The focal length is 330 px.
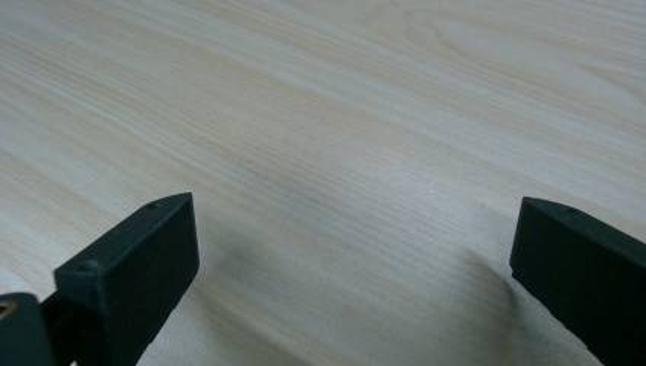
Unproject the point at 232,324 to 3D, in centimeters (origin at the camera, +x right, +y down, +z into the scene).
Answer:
(-2.5, 4.0, 9.4)

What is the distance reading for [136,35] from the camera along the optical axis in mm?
155

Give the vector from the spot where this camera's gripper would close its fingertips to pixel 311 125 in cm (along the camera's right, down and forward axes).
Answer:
(-1.3, -3.1, 1.5)

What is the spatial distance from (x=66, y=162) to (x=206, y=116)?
0.053 m

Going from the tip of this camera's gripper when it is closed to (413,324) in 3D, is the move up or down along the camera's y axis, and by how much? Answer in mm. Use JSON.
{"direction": "down", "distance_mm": 31}

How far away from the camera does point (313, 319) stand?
3.71 inches

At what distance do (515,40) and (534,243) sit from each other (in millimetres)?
115

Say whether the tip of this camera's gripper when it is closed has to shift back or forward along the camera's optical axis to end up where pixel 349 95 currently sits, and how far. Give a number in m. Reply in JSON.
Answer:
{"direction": "forward", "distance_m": 0.023}

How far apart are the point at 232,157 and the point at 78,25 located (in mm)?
116

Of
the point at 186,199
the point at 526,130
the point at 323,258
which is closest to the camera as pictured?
the point at 186,199

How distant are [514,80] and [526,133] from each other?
28 mm

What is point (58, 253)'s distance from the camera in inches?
4.10

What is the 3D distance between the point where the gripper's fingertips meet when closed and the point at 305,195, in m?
0.015

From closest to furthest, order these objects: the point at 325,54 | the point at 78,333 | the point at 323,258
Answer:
the point at 78,333
the point at 323,258
the point at 325,54

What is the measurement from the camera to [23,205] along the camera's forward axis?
112 mm

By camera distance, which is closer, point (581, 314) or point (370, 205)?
point (581, 314)

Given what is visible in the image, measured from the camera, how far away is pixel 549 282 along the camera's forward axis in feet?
0.249

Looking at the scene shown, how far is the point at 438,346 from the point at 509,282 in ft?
0.098

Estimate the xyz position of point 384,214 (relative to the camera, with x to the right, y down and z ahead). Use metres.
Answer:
(0.021, 0.010, 0.110)

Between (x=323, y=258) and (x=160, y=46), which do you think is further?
(x=160, y=46)

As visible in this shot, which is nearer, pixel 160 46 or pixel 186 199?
pixel 186 199

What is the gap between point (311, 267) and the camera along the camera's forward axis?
10.1cm

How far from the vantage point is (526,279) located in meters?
0.090

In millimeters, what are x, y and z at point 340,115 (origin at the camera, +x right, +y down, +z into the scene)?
(7, -27, 130)

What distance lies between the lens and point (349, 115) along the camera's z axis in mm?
130

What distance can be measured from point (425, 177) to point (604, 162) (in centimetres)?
6.6

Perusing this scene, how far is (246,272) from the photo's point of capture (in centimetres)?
10.1
